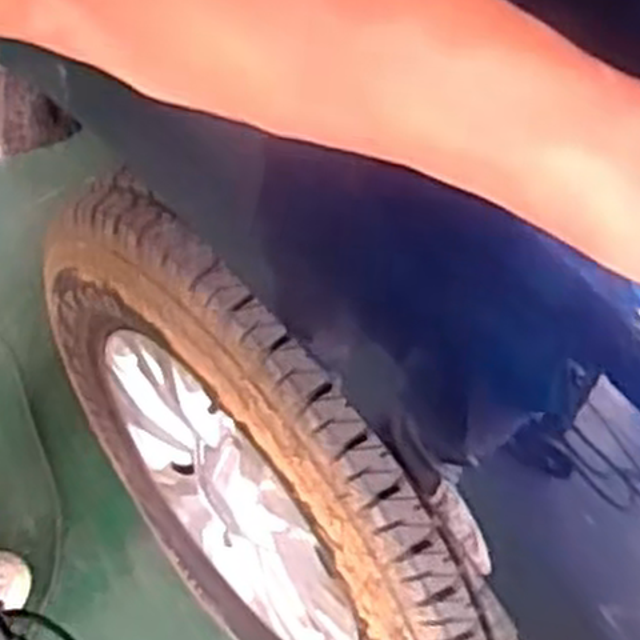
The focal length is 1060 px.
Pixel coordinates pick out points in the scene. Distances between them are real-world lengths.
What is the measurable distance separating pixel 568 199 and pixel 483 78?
0.162ft

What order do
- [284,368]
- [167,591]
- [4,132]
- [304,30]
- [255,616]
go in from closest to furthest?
[304,30] → [284,368] → [4,132] → [255,616] → [167,591]

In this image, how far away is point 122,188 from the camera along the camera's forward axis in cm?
99.8

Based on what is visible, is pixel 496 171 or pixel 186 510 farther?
pixel 186 510

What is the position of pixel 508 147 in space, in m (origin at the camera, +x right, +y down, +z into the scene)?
(0.059, -0.055, 0.340)

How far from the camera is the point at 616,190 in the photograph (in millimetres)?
343

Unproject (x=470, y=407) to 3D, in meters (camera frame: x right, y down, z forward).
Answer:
(0.107, 0.063, 0.774)

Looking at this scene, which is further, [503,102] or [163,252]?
[163,252]

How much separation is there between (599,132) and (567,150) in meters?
0.011

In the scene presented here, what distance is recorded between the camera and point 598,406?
0.770 metres

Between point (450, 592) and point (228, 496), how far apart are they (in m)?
0.329

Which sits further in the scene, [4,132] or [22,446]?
[22,446]

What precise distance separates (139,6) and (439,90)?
0.095 metres

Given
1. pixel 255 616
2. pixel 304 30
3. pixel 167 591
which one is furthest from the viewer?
pixel 167 591

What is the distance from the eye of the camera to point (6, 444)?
151.8cm

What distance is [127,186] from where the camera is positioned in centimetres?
99.5

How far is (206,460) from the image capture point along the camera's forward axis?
1134mm

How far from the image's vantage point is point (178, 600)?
1.465 metres

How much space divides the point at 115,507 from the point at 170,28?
1239 mm

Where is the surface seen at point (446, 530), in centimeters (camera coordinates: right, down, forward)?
(9.9, 16.5, 84.7)

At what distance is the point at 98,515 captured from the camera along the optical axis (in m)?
1.484

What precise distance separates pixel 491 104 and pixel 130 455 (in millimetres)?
1094

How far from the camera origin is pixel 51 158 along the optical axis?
1.723m
